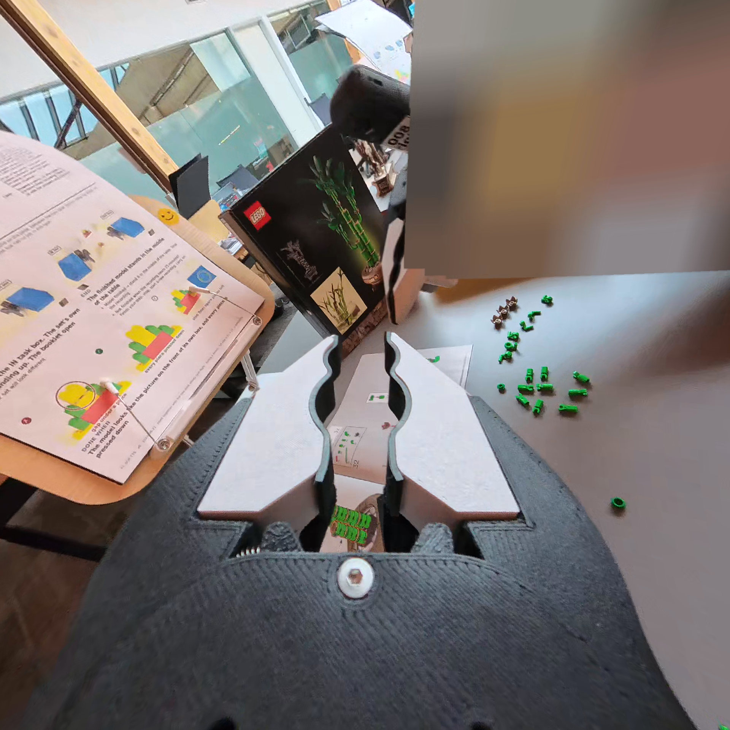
The open instruction booklet located at (446, 359) lies at roughly 40 centimeters from the camera.
Pixel (2, 670) is at a depth of 154 centimeters.
Straight-line distance, pixel (431, 475) to the open instruction booklet located at (446, 359): 34 centimeters.
The range from the camera to the wooden stand located at (138, 481) is 32 centimeters.
Relative to the camera, pixel (432, 319) sits at a depth of 46 centimeters.
The straight-line distance between the wooden stand located at (138, 481) and pixel (462, 455) is 37 centimeters.
Between pixel (462, 455) and pixel (539, 632), the one that comes first in depth is pixel (539, 632).
